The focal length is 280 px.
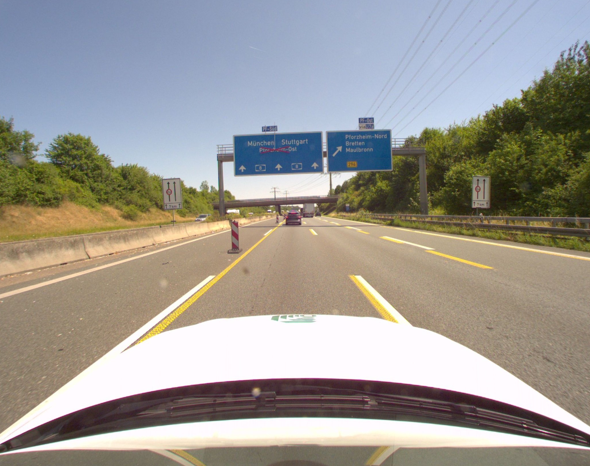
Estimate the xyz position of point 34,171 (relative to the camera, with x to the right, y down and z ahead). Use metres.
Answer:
(-35.44, -8.24, 36.53)

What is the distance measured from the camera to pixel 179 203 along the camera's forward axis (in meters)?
18.0

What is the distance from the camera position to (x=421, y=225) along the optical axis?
2327 centimetres

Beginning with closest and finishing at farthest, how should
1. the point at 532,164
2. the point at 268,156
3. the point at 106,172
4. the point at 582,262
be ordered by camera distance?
the point at 582,262 → the point at 532,164 → the point at 268,156 → the point at 106,172

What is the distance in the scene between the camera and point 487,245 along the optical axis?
40.5ft

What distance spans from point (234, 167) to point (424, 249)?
21658mm

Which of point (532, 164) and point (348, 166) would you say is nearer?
point (532, 164)

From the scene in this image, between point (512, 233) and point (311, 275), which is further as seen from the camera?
point (512, 233)

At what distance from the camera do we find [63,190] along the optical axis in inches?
1606

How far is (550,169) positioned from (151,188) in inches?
2664

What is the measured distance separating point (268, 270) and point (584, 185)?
16546 mm

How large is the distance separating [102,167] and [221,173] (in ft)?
123

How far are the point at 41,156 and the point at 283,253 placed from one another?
47233 mm

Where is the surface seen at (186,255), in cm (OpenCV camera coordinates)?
(-398, 79, 1018)

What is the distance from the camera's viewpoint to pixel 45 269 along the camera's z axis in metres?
8.09

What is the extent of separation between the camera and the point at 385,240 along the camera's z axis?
14.9 meters

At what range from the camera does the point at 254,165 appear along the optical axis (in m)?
28.2

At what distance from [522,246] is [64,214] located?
49.6 metres

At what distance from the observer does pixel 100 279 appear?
21.9 feet

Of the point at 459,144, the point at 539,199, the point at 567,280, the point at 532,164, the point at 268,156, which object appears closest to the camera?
the point at 567,280

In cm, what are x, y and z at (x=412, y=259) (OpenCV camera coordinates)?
(369, 79, 892)

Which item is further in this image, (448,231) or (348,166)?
(348,166)

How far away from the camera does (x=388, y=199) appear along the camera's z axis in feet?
150
